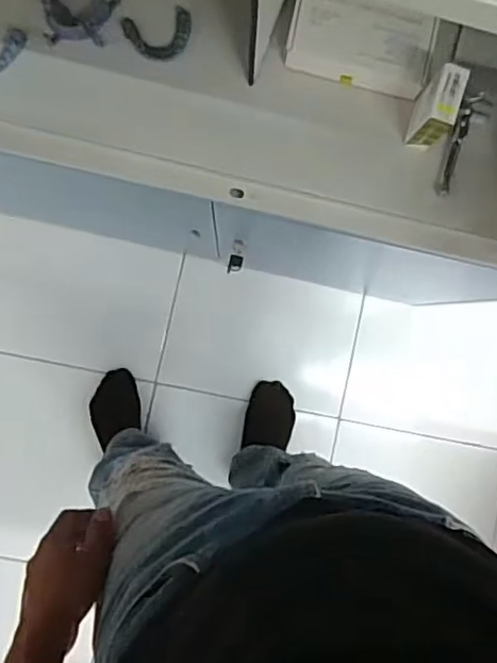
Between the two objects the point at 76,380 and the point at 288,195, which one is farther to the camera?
the point at 76,380

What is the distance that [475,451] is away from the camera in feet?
4.304

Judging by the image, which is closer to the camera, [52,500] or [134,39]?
[134,39]

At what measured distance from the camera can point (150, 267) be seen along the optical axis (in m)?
1.476

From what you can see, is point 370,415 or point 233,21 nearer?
point 233,21

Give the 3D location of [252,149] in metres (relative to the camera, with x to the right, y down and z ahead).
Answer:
(0.005, -0.181, 0.624)

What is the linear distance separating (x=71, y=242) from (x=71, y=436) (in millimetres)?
442

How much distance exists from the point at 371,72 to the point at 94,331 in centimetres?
102.4

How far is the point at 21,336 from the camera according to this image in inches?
55.70

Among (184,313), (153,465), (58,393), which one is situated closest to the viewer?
(153,465)

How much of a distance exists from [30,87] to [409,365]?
97.3cm

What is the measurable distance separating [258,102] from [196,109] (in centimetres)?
6.1

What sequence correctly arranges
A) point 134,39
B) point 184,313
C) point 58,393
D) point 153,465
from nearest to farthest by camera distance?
point 134,39, point 153,465, point 184,313, point 58,393

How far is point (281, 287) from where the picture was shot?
4.343ft

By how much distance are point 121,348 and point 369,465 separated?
2.029ft

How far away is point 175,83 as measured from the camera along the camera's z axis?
1.959 feet

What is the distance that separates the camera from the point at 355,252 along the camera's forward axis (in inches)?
52.06

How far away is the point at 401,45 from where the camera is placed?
0.586 metres

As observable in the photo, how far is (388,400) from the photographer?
135.4 cm

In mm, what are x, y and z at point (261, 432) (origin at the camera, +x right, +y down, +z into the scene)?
(29, 206, 1328)

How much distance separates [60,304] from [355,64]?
3.284ft

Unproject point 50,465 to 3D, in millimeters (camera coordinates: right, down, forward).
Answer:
(-437, 296, 1501)

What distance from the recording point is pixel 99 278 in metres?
1.449
